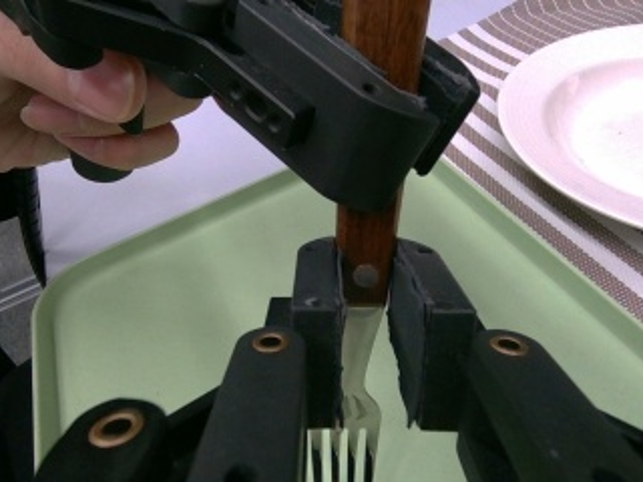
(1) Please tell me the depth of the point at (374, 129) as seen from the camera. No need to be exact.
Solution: roughly 7 centimeters
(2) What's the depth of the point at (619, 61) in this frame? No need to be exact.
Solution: roughly 30 centimeters
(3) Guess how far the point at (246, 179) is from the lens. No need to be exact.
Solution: roughly 32 centimeters
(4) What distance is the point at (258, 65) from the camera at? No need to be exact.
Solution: roughly 8 centimeters
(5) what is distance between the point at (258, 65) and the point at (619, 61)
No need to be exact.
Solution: roughly 33 centimeters
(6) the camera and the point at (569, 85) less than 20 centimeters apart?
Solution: no
